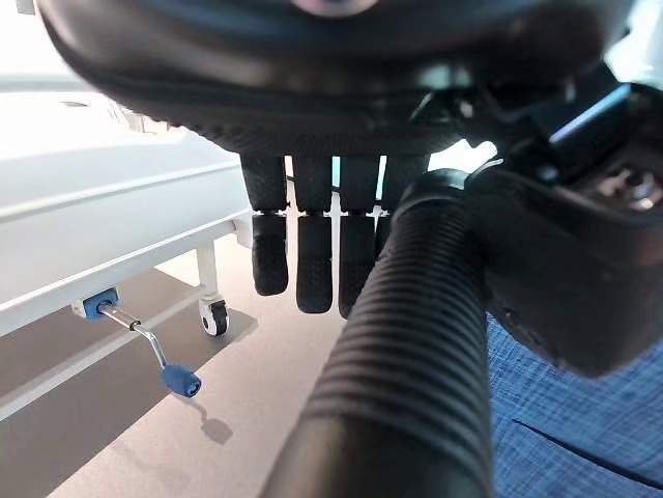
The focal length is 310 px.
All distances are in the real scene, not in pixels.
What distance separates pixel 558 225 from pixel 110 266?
20.75 inches

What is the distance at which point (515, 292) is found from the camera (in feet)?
0.204

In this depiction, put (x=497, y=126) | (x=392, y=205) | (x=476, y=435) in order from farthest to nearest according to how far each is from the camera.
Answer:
(x=392, y=205)
(x=497, y=126)
(x=476, y=435)

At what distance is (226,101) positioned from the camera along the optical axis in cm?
5.5

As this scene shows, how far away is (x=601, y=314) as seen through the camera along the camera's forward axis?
2.06 inches

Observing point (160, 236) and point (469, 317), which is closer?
point (469, 317)

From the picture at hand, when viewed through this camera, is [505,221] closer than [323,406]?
No

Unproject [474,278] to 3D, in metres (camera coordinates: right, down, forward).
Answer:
(0.025, 0.004, 0.061)

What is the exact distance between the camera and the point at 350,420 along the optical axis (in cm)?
3.3

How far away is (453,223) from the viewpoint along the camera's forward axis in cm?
6.5

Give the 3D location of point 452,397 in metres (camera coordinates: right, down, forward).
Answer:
(0.013, 0.016, 0.038)

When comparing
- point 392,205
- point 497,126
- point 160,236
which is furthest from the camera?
point 160,236

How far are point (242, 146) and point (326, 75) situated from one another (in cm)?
3.2

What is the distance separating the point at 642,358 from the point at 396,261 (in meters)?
0.142

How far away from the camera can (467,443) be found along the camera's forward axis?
0.035 m

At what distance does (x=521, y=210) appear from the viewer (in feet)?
0.184

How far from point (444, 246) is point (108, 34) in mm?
65

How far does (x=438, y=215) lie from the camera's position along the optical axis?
6.7 cm

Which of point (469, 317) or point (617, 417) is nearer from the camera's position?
point (469, 317)

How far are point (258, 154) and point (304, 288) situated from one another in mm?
59

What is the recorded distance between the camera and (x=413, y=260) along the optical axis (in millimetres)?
61

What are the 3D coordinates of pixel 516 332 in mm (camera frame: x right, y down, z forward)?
(36, 15, 67)

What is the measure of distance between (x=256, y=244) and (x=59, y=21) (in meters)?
0.084
